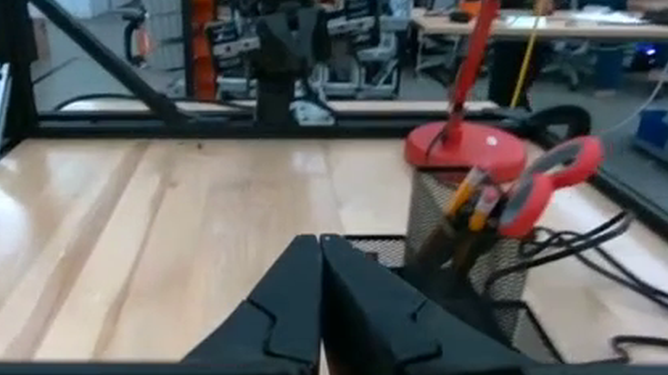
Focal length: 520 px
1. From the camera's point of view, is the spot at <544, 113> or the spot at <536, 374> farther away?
spot at <544, 113>
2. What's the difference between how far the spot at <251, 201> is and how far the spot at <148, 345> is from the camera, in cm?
19.6
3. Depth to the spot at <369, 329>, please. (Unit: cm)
6.9
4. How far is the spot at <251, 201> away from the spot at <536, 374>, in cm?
52.7
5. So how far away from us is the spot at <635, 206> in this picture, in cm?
59.0
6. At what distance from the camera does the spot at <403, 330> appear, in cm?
6.7
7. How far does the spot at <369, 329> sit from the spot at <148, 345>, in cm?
33.3
